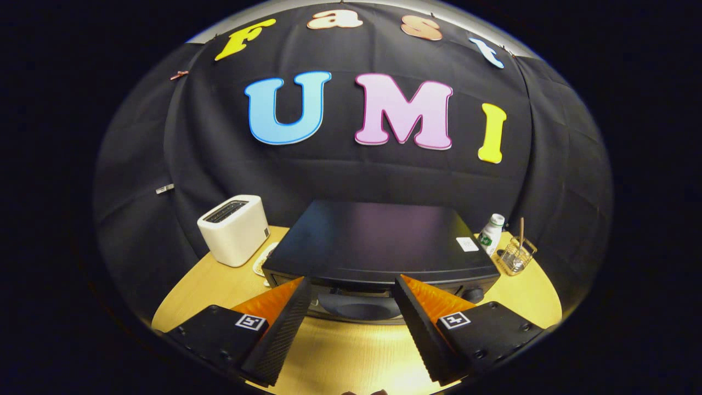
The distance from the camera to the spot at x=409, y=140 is 0.58 m.
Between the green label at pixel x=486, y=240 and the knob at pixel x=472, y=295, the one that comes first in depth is the knob.
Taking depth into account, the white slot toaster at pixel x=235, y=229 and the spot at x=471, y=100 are 0.96 m apart.
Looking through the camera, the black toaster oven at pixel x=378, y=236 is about 0.26 m away.
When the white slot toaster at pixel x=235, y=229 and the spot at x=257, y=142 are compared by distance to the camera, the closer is the white slot toaster at pixel x=235, y=229.
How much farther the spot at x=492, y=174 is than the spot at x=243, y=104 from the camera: 0.14 m.
